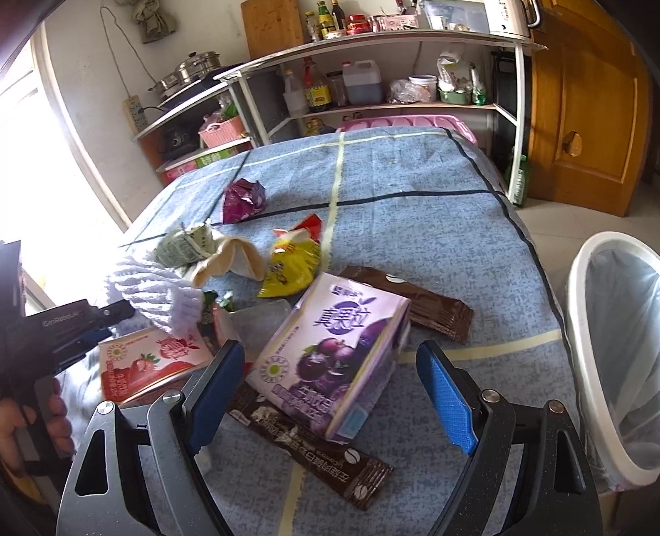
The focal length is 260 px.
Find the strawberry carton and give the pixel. (152, 364)
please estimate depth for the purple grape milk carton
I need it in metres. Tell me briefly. Somewhere near 0.099 m.
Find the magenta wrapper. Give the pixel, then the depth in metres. (243, 198), 0.251 m
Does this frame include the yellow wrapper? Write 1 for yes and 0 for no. 1
